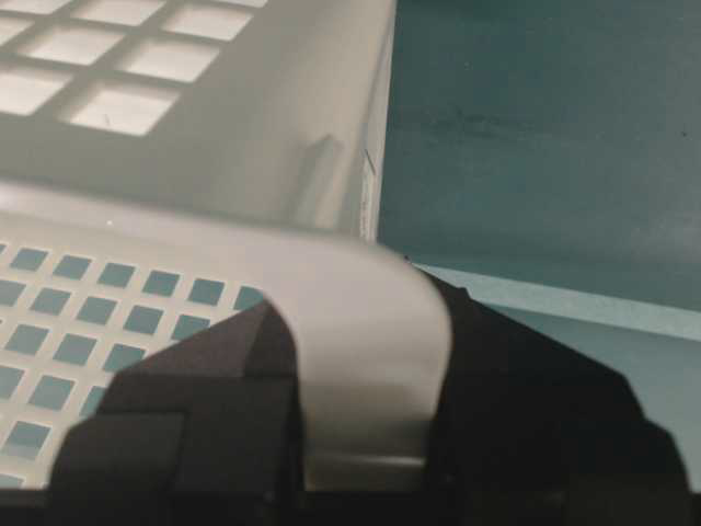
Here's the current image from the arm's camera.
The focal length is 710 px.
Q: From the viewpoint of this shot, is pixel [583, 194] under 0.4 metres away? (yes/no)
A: Yes
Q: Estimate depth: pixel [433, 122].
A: ~0.214 metres
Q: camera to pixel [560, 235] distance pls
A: ~0.227 metres
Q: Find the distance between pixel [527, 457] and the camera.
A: ~0.084 metres
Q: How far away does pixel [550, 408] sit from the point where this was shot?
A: ~0.092 metres
